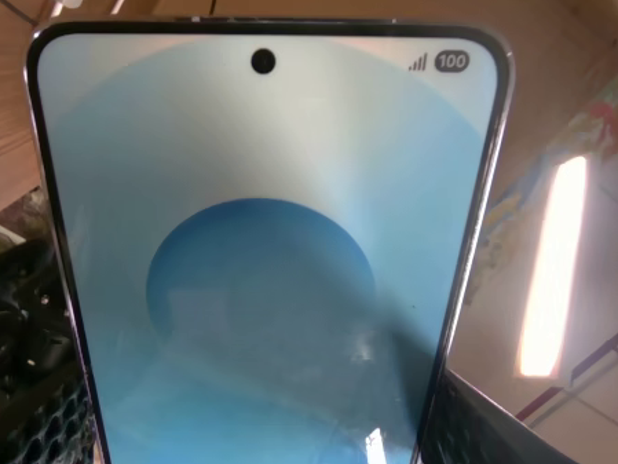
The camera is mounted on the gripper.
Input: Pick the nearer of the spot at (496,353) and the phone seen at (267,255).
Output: the phone seen at (267,255)
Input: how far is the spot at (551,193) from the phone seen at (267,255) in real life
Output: 283.3 centimetres
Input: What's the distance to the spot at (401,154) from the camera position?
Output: 7.2 centimetres
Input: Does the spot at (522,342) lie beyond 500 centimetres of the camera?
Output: no
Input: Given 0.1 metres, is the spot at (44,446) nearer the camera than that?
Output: yes
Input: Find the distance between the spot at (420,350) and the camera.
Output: 8.8 centimetres
